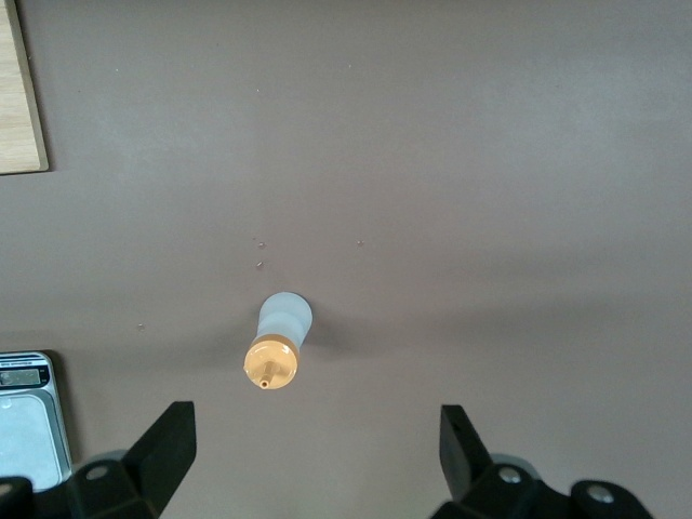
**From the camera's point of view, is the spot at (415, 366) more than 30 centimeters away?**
yes

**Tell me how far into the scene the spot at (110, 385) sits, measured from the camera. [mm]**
Its depth is about 590 millimeters.

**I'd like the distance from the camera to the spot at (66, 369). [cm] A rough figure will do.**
Maybe 58 centimeters.

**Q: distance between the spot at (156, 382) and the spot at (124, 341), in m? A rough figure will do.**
Around 0.07 meters, point to point.

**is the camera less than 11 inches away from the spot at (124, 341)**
no

